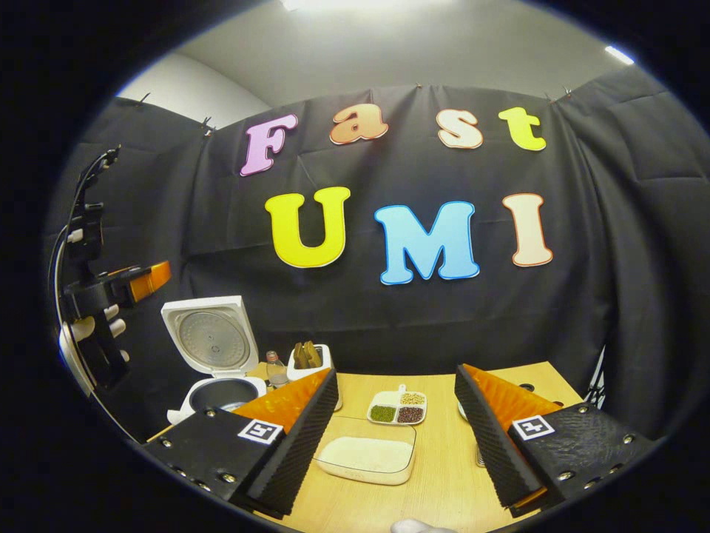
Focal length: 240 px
<question>Need depth of the point at x=564, y=144 from the camera. Use a full sentence.</question>
<answer>The distance between the lens and the point at x=564, y=144 is 24.1 inches.</answer>
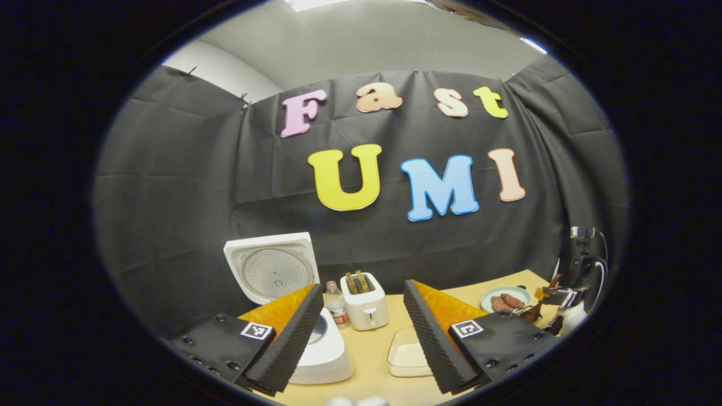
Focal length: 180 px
<question>Need depth of the point at x=388, y=120 from the camera. Use a full sentence.</question>
<answer>The distance between the lens and the point at x=388, y=120 is 32.6 inches.</answer>
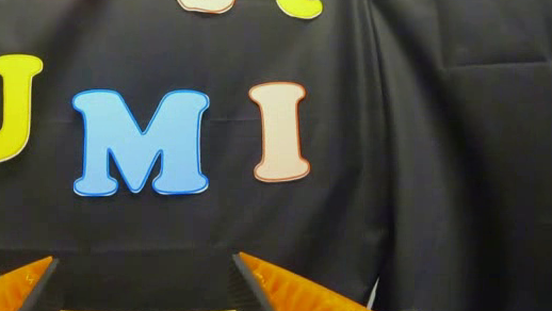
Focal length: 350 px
<question>Need depth of the point at x=65, y=239 from the camera. Use a full sentence.</question>
<answer>The distance between the lens and the point at x=65, y=239 is 28.1 inches.</answer>
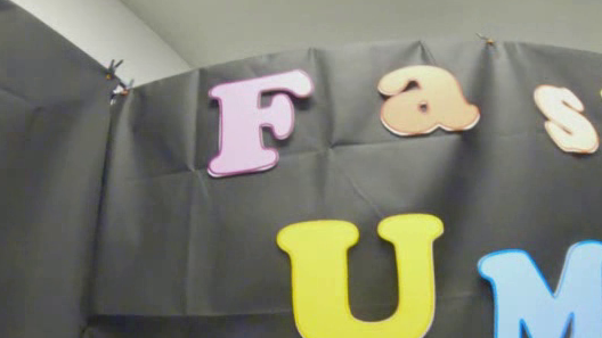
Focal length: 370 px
<question>Need depth of the point at x=190, y=59 from the camera. Use a full sentence.</question>
<answer>The distance between the lens and the point at x=190, y=59 is 108.0 inches.</answer>
